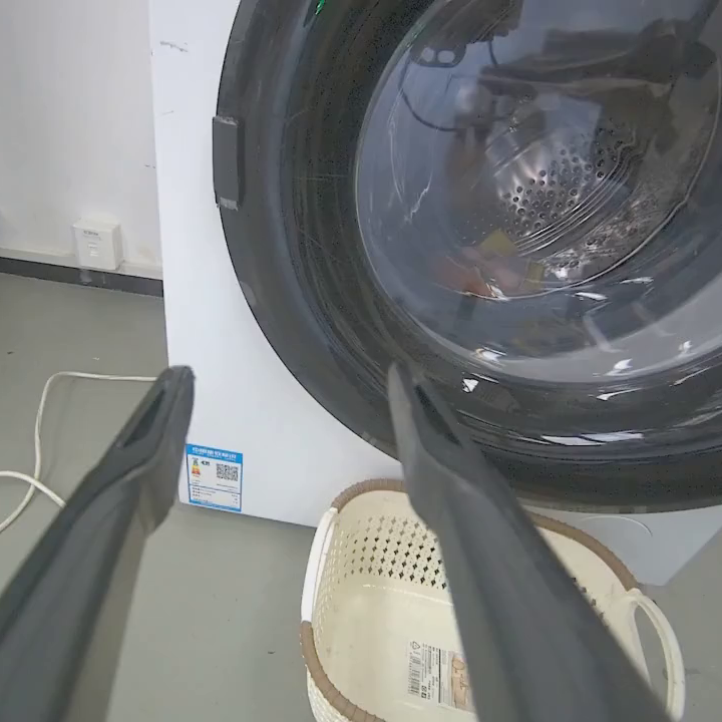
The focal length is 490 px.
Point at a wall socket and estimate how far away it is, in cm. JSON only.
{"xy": [96, 232], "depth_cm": 103.4}
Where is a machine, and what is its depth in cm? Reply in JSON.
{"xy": [578, 202], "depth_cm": 38.6}
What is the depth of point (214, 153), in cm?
34.1
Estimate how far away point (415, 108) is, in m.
0.36
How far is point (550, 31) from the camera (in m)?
0.32
